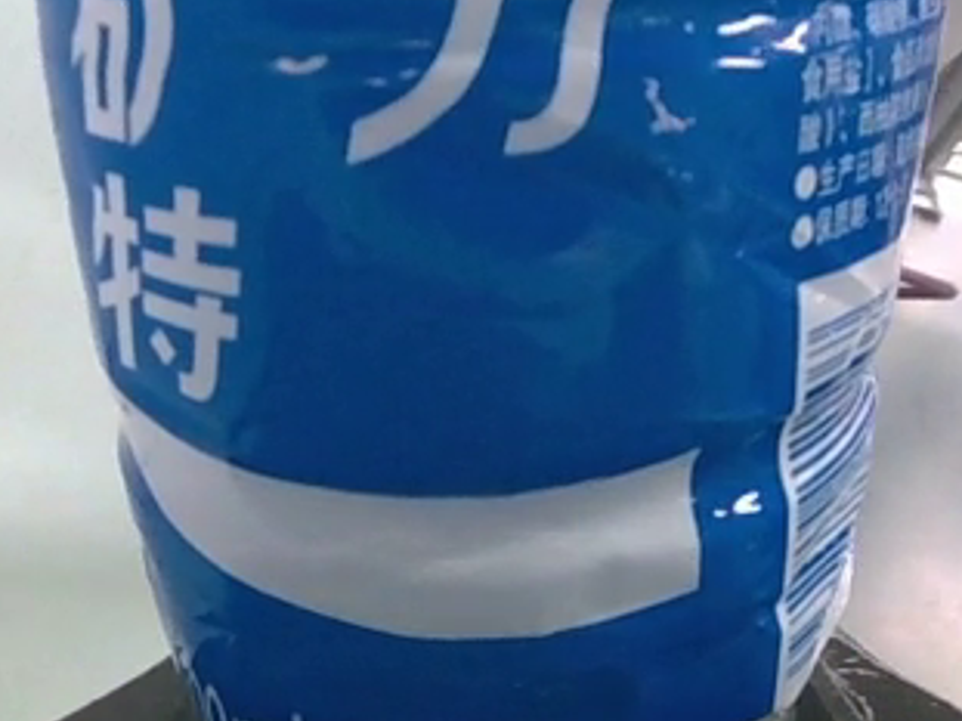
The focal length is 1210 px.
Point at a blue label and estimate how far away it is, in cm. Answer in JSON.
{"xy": [490, 38], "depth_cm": 6.7}
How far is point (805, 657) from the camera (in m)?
0.097
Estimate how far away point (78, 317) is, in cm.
54.3
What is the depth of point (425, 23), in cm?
6.7
